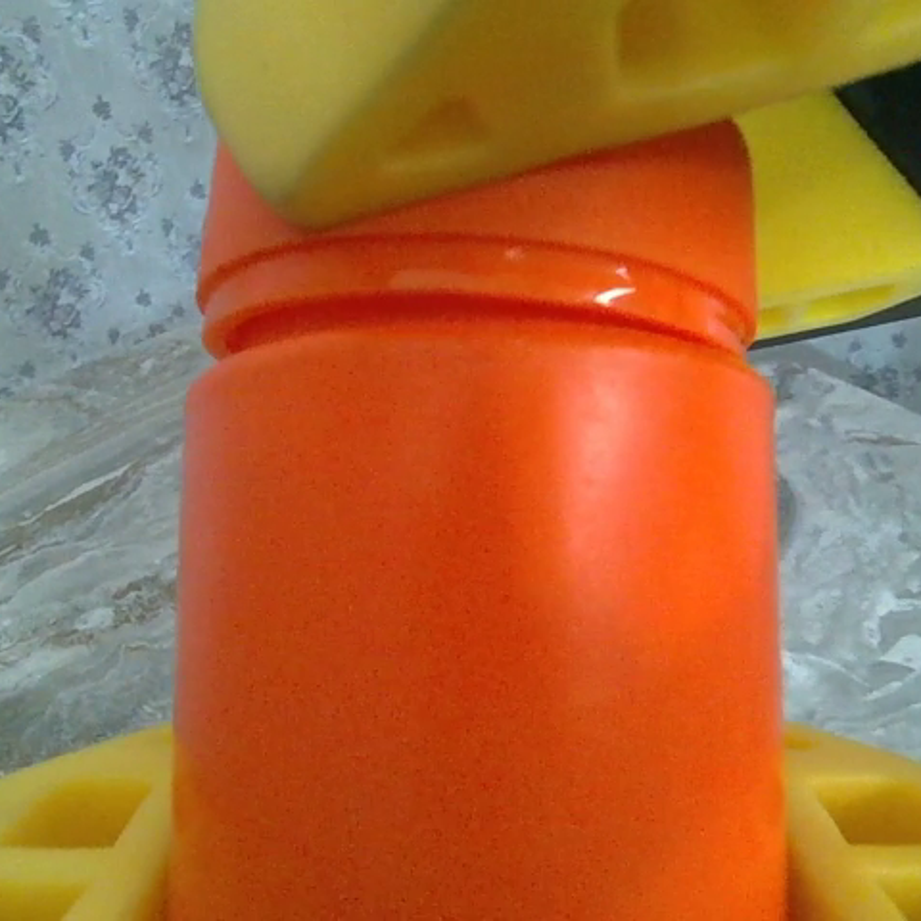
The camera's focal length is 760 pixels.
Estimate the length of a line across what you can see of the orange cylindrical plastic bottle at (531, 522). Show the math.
Real span ~ 4.8 cm
Edges: (185, 522), (772, 522)
Apparent span = 772 - 185 = 587 px
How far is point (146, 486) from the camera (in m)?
0.420
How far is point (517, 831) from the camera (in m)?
0.049
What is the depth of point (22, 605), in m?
0.353
